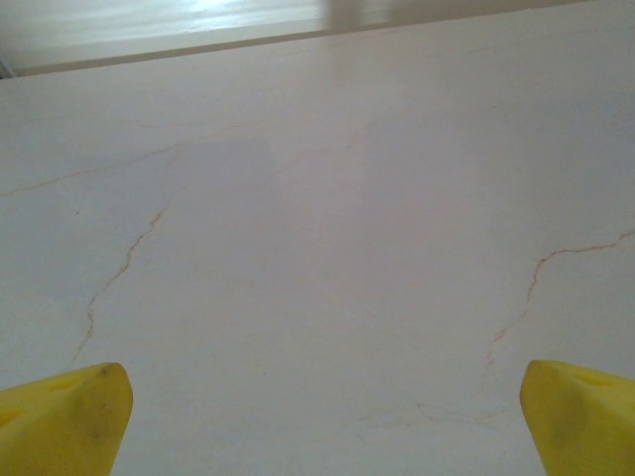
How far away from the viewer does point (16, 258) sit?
0.219m
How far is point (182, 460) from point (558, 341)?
0.157m
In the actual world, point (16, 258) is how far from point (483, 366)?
0.250m
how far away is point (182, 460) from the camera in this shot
0.144m
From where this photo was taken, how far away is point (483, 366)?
0.157m
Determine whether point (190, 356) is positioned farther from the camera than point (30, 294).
No
